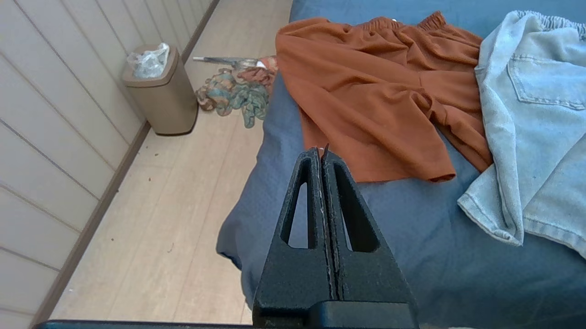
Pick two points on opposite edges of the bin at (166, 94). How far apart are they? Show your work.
Actual span ≈ 23.5 cm
Edge pixels: (140, 106), (190, 84)
Span in pixels = √((190 - 140)² + (106 - 84)²) = 55 px
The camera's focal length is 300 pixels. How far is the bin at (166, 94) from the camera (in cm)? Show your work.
Depth = focal length × actual span / span in pixels = 300 × 23.5 / 55 = 128.2 cm
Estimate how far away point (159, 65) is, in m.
1.170
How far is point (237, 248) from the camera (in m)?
0.530
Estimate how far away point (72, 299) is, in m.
1.011
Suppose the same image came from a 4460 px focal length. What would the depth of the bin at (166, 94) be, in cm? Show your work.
Depth = focal length × actual span / span in pixels = 4460 × 23.5 / 55 = 1905.6 cm
